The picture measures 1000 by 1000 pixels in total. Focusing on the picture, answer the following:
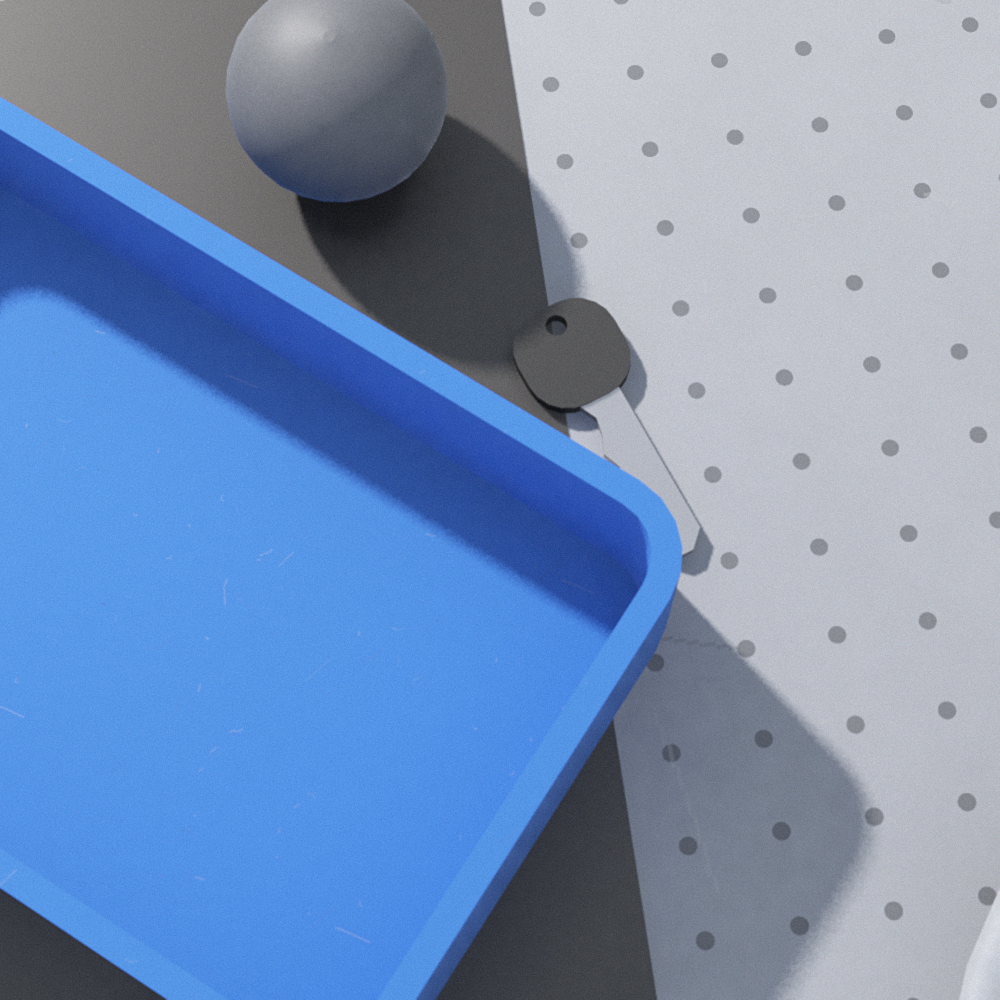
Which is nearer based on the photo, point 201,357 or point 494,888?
point 494,888

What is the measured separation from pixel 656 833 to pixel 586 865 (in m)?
0.01

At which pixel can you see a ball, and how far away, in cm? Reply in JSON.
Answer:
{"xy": [336, 95], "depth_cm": 39.3}

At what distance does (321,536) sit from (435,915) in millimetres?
81

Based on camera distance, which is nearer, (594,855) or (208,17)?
(594,855)

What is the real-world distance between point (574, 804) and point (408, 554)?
5.3 cm

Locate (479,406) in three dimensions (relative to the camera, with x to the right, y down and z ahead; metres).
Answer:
(-0.003, -0.015, 0.378)

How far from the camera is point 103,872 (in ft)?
1.27

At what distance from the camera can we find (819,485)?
1.351 feet

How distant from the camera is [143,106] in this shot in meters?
0.43

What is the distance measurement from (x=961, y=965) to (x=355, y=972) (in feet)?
0.34

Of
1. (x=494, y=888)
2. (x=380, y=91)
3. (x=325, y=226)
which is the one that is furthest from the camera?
(x=325, y=226)

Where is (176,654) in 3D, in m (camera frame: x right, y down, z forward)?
(-0.056, 0.027, 0.399)

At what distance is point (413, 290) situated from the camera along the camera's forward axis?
0.42 metres

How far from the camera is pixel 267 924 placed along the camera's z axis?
38.6 centimetres

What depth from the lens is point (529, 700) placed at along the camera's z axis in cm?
39.7

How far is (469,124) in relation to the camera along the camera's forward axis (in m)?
0.43

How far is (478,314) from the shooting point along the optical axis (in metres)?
0.42
